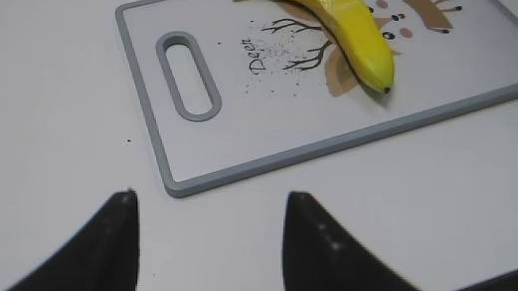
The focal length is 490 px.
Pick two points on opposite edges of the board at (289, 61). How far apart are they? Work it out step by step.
True size ≈ 36.1 cm
Edges: (141, 104), (497, 1)
Apparent size = sqrt((497 - 141)^2 + (104 - 1)^2) = 371 px
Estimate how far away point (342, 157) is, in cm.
38.9
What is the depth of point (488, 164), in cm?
38.0
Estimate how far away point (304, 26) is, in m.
0.47
